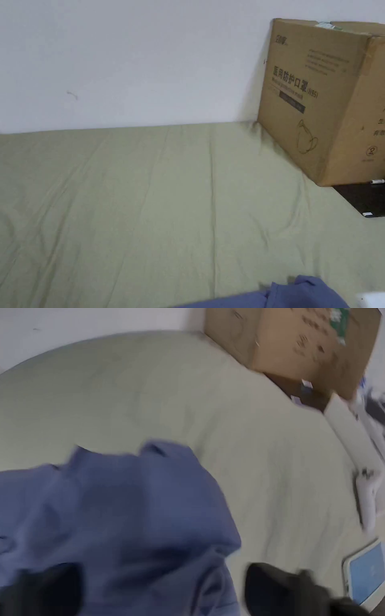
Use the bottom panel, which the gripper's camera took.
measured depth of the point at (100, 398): 10.5 in
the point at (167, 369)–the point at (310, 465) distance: 13.4 in
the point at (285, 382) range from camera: 18.0 in
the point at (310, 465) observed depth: 9.5 in
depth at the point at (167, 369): 14.4 in
